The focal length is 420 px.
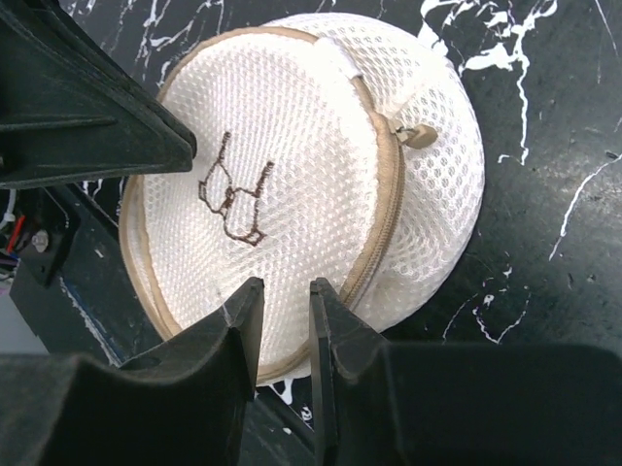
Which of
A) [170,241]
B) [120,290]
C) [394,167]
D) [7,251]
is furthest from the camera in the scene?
[7,251]

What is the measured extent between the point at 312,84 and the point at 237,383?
113 millimetres

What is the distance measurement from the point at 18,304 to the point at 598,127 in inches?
17.25

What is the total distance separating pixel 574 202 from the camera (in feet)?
0.520

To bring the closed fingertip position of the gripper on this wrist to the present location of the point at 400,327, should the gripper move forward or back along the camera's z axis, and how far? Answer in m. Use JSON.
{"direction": "forward", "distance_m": 0.041}

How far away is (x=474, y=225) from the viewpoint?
177 millimetres

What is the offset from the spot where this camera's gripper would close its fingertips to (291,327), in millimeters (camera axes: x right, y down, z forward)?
(2, 19, 20)

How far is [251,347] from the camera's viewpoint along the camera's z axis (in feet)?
0.415

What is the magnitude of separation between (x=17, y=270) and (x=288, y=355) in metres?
0.334

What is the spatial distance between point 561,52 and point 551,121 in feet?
0.089

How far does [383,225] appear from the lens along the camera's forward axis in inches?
5.59

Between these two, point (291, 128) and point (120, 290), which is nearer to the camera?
point (291, 128)

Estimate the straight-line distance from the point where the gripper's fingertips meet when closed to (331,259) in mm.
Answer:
20

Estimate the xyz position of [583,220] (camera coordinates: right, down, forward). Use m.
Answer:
(0.101, -0.004, 0.157)

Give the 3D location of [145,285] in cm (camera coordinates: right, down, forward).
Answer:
(-9.3, 3.0, 23.4)

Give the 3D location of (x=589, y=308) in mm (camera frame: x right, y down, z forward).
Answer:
(102, 28, 154)

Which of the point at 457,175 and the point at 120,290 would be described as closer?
the point at 457,175

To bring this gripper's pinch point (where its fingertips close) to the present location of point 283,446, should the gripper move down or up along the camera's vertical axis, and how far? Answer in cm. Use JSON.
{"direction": "down", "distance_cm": 9.3}

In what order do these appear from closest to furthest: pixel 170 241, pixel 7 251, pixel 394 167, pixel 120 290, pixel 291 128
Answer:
pixel 394 167 → pixel 291 128 → pixel 170 241 → pixel 120 290 → pixel 7 251

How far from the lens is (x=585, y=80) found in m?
0.160

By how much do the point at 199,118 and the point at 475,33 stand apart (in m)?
0.133

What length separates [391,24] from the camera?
0.201 meters

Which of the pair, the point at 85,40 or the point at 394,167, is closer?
the point at 394,167

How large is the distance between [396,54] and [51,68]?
13.6cm

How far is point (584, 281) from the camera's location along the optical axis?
0.510 ft

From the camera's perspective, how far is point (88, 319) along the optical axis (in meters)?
0.310

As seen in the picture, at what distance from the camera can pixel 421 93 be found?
0.173 m
